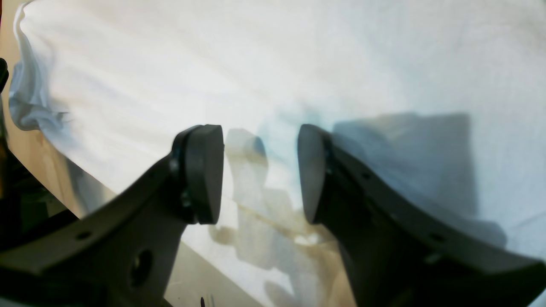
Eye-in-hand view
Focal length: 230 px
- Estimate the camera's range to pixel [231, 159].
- Around 5.8 in.
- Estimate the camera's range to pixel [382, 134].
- Around 4.1 in.
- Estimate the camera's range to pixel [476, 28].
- Around 3.2 in.
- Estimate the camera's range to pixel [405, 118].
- Around 3.9 in.
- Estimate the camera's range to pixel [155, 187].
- Around 2.9 in.
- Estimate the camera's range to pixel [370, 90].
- Around 4.1 in.
